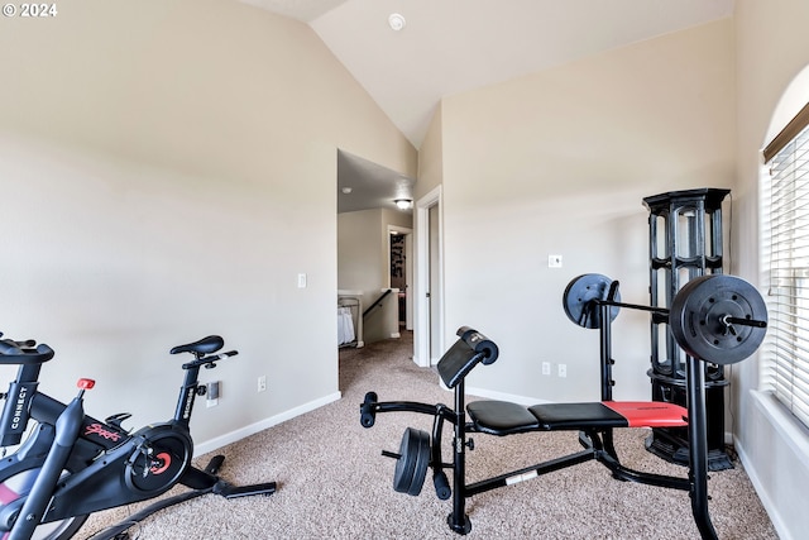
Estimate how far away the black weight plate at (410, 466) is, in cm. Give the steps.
Edges: (421, 430), (405, 493)
Real size: about 27.6 cm
Size in pixels = sqrt((421 - 405)^2 + (493 - 430)^2) = 65 px
Focal length: about 360 px
Distance = focal length * real size / size in pixels = 360 * 27.6 / 65 = 152.9 cm
